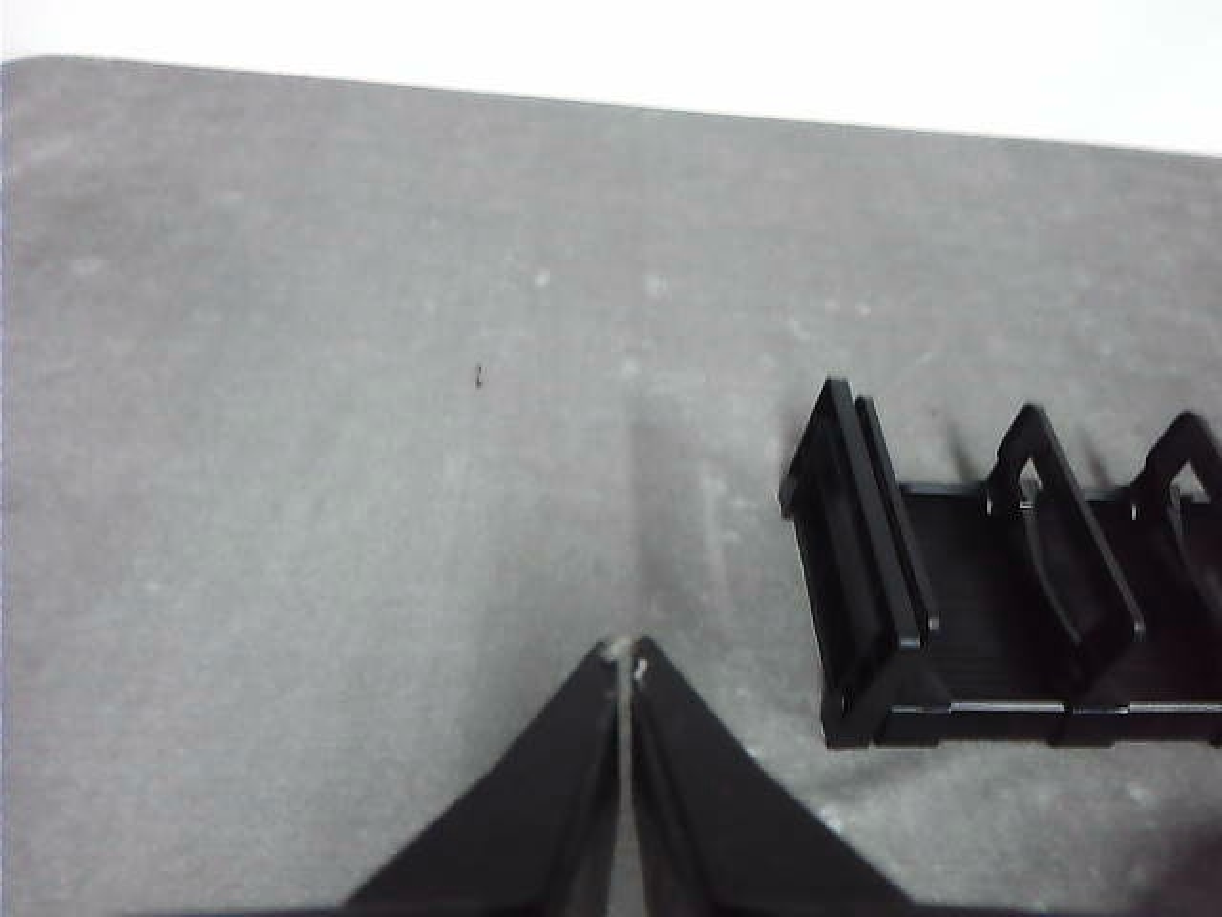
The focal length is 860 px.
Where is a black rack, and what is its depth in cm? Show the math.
Location: (1007, 606)
Edges: (1001, 444), (1001, 738)
Size in the image = 738 - 444 = 294 px
Physical size ~ 12.4 cm
Distance = focal length * physical size / size in the image = 860 * 12.4 / 294 = 36.3 cm
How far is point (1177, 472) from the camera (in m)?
0.37
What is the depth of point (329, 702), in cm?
31.9
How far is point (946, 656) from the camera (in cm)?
35.5
